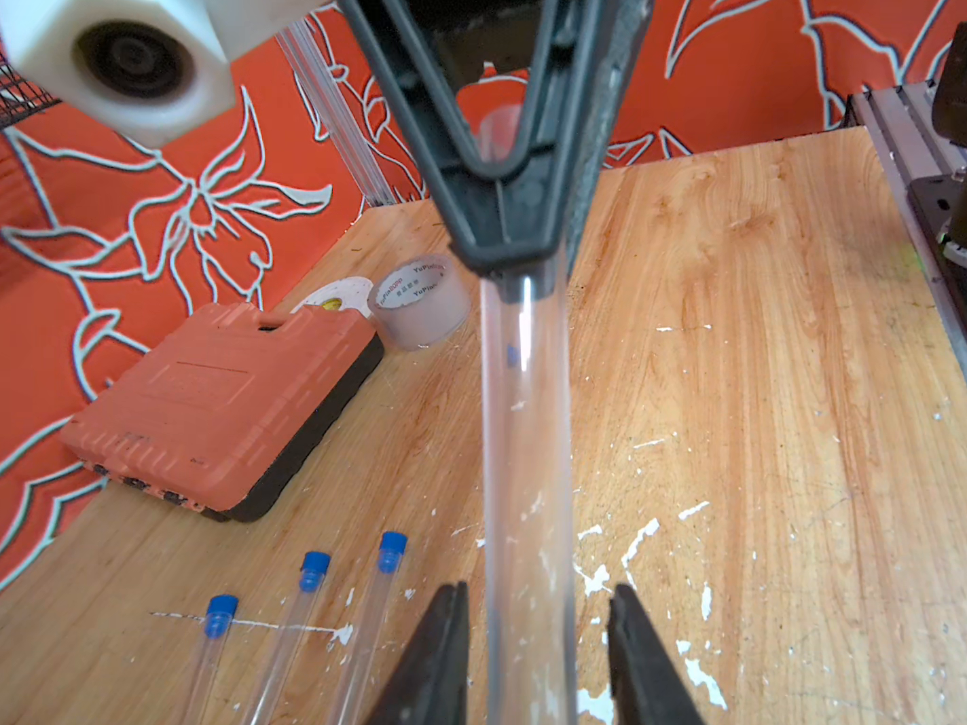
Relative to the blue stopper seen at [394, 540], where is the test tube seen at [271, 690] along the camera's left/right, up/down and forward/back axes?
left 6.3 centimeters, then down 7.1 centimeters, then back 3.0 centimeters
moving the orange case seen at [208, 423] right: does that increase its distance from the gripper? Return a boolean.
false
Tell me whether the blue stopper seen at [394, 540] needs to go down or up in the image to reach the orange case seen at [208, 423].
up
